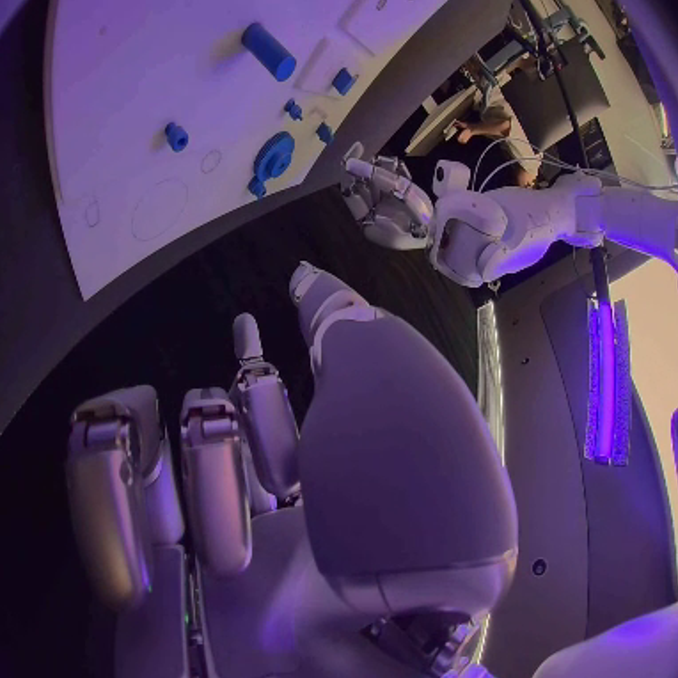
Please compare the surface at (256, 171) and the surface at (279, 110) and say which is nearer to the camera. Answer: surface at (279, 110)
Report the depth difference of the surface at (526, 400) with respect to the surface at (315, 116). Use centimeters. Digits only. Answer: 121.2
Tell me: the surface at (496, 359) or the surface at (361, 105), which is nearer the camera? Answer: surface at (361, 105)
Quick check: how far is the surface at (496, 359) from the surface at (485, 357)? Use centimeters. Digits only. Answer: 10.5
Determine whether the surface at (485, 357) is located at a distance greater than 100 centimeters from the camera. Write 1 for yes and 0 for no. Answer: 1
